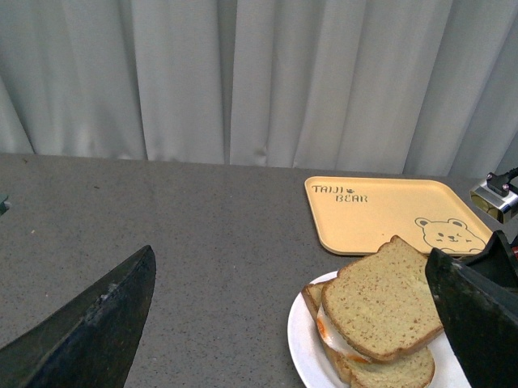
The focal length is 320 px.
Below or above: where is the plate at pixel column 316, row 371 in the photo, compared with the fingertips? below
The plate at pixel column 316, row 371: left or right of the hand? right
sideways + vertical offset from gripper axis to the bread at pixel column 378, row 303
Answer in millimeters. 120 mm to the right, 200 mm down
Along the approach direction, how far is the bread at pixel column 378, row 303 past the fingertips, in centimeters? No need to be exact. 16 cm
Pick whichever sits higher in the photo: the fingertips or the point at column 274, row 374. the fingertips
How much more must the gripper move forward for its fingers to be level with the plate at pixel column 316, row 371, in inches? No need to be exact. 5 in
